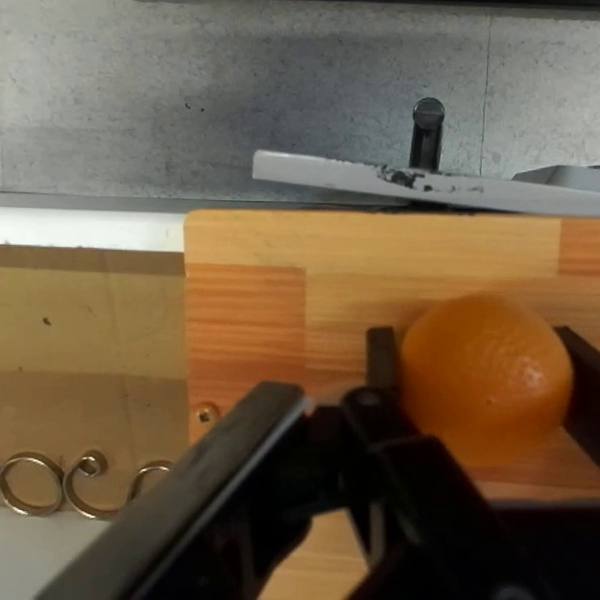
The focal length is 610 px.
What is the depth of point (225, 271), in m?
0.178
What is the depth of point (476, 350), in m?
0.145
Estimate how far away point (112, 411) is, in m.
0.294
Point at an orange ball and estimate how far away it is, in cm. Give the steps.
Location: (487, 380)
Edge pixels: (422, 315), (545, 438)
Apparent size = √((545 - 422)² + (438 - 315)²) = 174 px
Real size ≈ 4.2 cm
Depth = focal length · real size / apparent size = 610 · 4.2 / 174 = 14.7 cm
